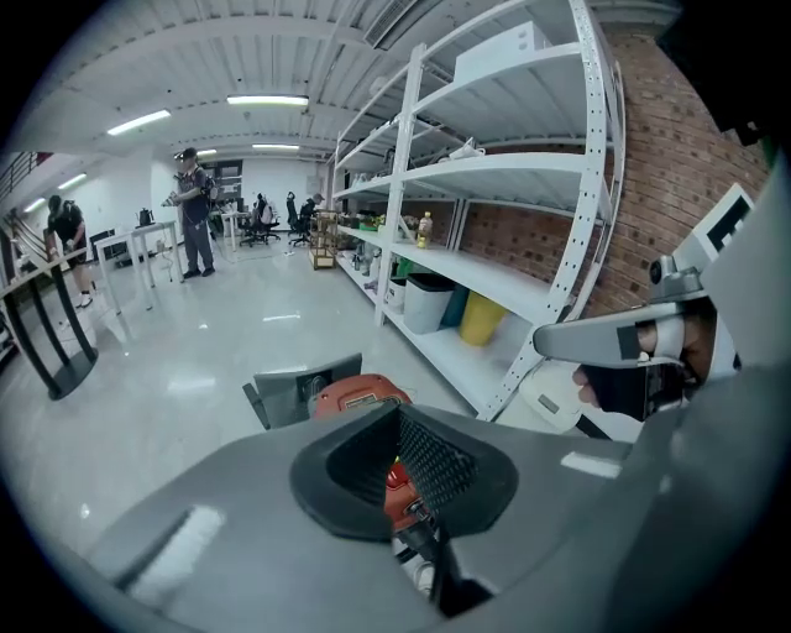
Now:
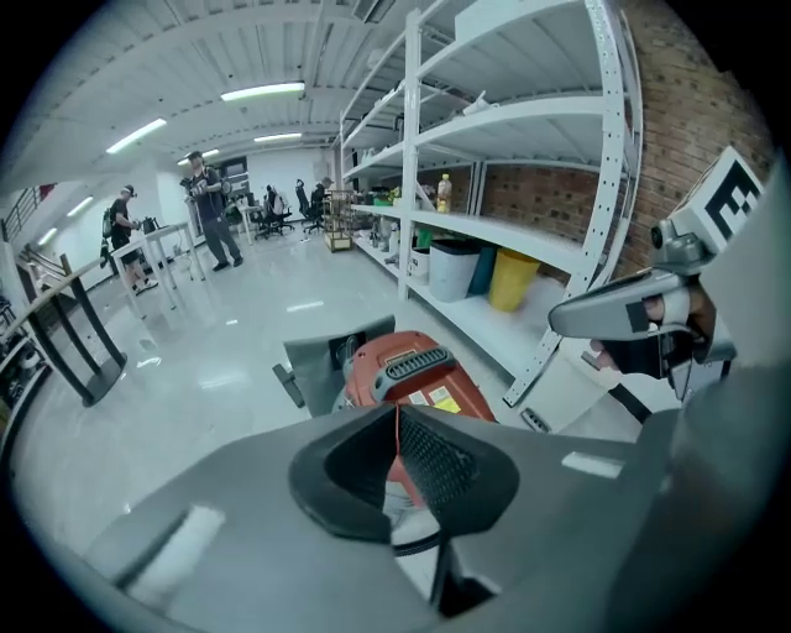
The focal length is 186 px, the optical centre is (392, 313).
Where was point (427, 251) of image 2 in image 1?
[403, 283]
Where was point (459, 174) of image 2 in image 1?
[442, 208]
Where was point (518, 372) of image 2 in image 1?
[481, 407]
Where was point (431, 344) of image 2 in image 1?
[390, 389]
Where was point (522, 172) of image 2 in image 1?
[502, 212]
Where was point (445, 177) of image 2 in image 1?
[427, 215]
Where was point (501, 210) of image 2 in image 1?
[478, 247]
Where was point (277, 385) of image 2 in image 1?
[246, 403]
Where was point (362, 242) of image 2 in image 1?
[345, 263]
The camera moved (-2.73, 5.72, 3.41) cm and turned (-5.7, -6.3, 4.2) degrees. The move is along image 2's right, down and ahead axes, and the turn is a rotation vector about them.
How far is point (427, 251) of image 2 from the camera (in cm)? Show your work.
Match in image 1: (403, 283)
Lens distortion: small
Without the rotation = (403, 283) rotated by (5.7, 6.3, -4.2) degrees = (421, 262)
Shift in y = 262 − 251 = 11 px
Pixels from centre = 262 − 313 = -51 px
Depth = (focal length × move down − pixels from centre × move ahead) / shift = (186 × 5.72 − (-51) × 3.41) / 11 = (1063.92 − (-173.91)) / 11 = 1237.83 / 11 = 112.5 cm
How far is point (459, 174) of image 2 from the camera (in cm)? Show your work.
Match in image 1: (442, 208)
Lens distortion: too large to triangulate
Estimated depth ≈ 128.7 cm
